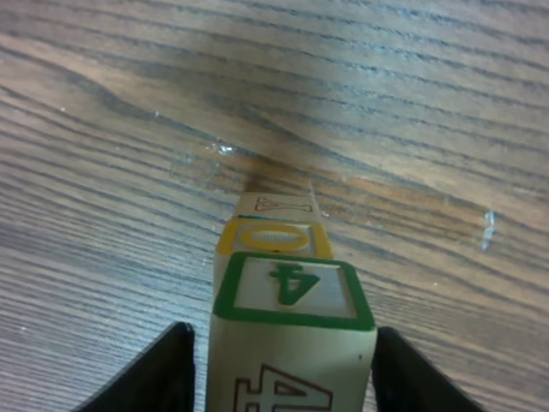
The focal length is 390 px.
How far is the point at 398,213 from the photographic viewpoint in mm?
153

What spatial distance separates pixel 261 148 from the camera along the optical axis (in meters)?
0.15

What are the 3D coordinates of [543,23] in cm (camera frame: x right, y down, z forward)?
(9.6, -6.5, 13.3)

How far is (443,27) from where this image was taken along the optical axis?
0.441 ft

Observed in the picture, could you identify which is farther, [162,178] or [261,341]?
[162,178]

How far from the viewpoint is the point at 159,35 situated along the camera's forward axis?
139 millimetres

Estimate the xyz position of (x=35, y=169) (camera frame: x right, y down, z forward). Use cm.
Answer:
(-9.2, -1.4, 15.4)

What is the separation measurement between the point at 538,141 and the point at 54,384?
0.23 m

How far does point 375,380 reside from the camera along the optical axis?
0.288 ft

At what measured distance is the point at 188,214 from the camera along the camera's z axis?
0.16m

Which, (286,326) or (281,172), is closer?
(286,326)

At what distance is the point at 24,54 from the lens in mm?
142

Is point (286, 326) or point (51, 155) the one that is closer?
point (286, 326)

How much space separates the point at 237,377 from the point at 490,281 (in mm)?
132

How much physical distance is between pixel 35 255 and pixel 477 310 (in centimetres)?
18.7

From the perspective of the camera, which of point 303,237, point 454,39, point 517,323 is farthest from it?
point 517,323

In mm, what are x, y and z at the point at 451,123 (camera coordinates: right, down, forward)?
(67, -31, 143)

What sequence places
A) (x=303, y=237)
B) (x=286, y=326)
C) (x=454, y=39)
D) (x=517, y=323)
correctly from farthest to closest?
(x=517, y=323), (x=454, y=39), (x=303, y=237), (x=286, y=326)

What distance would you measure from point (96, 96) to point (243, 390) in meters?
0.12

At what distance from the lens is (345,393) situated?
0.240ft

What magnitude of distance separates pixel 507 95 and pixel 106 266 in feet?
0.56

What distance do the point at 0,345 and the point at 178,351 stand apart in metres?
0.14

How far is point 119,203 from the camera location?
0.16 meters
